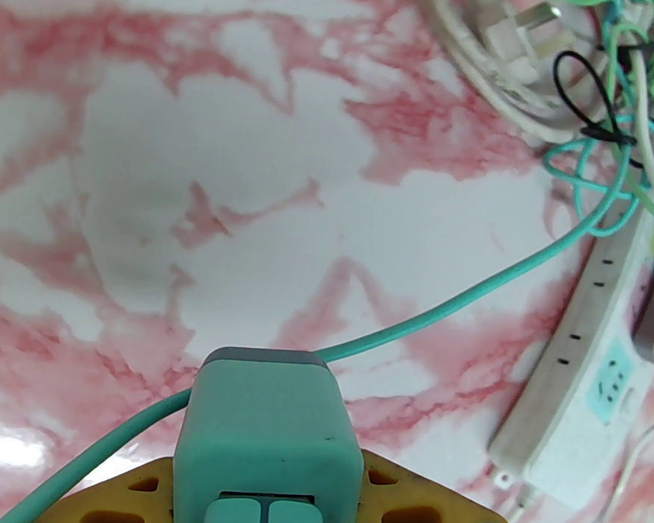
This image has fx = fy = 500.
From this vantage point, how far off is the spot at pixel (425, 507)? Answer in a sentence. Relative to the camera, the spot at pixel (425, 507) sits at a depth of 74 mm.
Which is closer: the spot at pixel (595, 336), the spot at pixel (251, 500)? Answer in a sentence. In the depth comparison of the spot at pixel (595, 336) and the spot at pixel (251, 500), the closer one is the spot at pixel (251, 500).
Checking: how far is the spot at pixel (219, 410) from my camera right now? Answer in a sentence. Along the camera's viewing axis, the spot at pixel (219, 410) is 69 mm out.
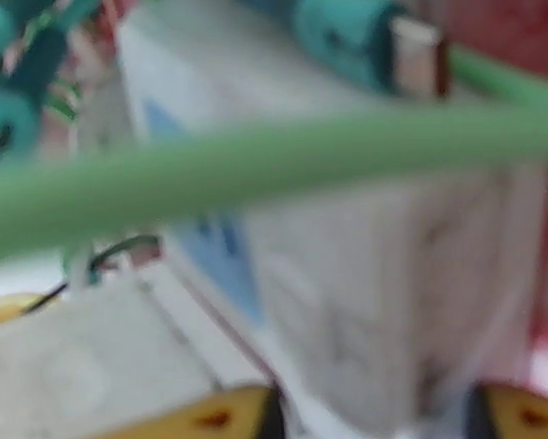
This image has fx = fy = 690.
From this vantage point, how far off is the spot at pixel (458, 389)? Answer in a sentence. Relative to the camera, the spot at pixel (458, 389) sits at a depth of 92 mm.
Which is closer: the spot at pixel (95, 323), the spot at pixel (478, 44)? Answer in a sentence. In the depth comparison of the spot at pixel (95, 323) and the spot at pixel (478, 44), the closer one is the spot at pixel (478, 44).
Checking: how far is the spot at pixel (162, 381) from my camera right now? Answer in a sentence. Along the camera's viewing axis, the spot at pixel (162, 381) is 118 mm out.
